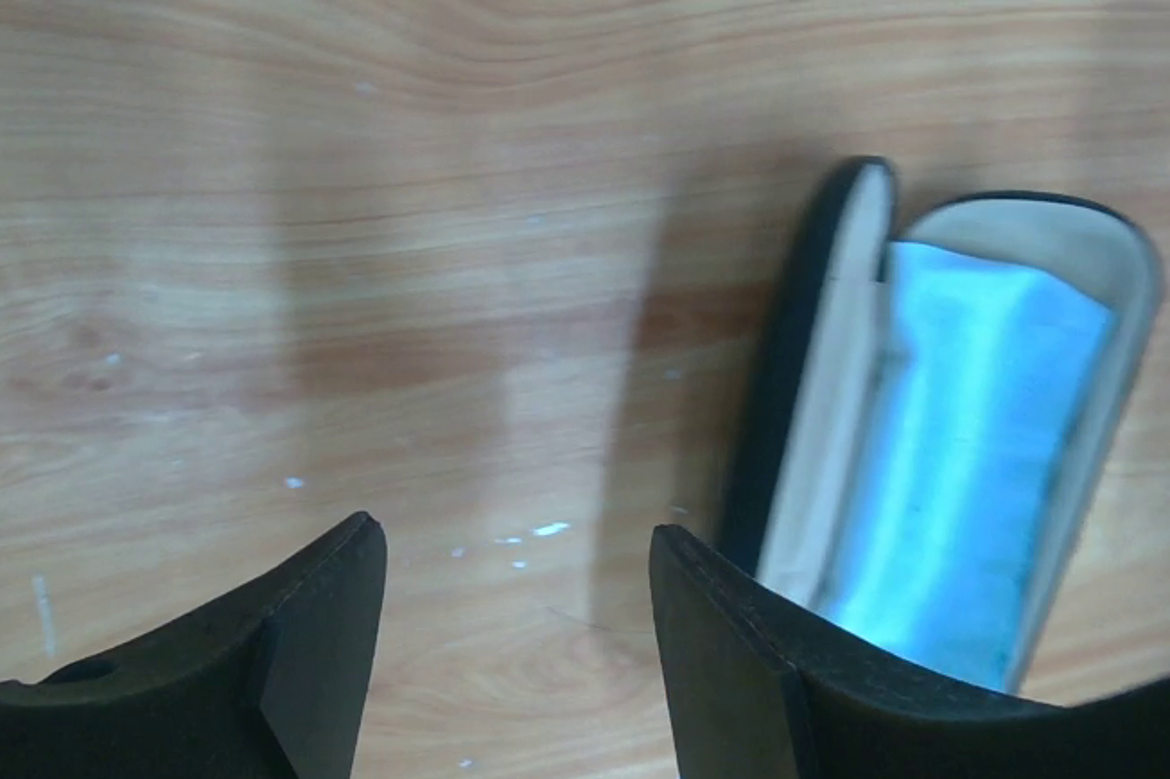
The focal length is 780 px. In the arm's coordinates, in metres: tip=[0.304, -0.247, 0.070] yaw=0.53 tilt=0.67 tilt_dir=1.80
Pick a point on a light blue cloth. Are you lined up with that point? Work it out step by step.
Light blue cloth: at (962, 467)
Going straight down, the gripper lands at: (465, 456)
Error right in the picture ≈ 0.132 m
Error up in the picture ≈ -0.002 m
Picture right, in the arm's axes = (cos(yaw), sin(yaw)) = (cos(0.53), sin(0.53)) = (0.863, 0.506)
Picture up, in the arm's axes = (-sin(yaw), cos(yaw)) = (-0.506, 0.863)
Move = error right × picture right + error up × picture up = 0.132 × (0.863, 0.506) + (-0.002) × (-0.506, 0.863) = (0.115, 0.065) m
Goal = tip + move = (0.304, -0.247) + (0.115, 0.065) = (0.419, -0.182) m
Length of the move = √(0.115² + 0.065²) = 0.132 m
Lined up (within 0.02 m)? 0.132 ≥ 0.02, so no
